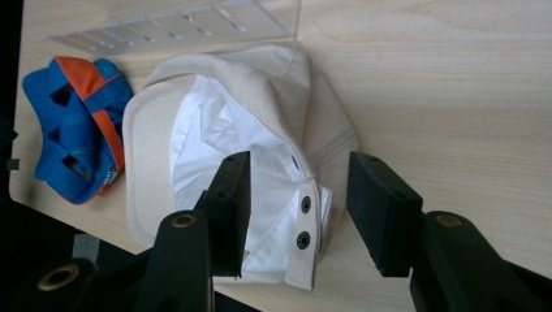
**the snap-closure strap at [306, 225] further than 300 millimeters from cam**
No.

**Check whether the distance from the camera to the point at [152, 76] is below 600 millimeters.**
Yes.

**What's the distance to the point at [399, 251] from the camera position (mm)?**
74

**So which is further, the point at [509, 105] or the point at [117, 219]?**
point at [117, 219]

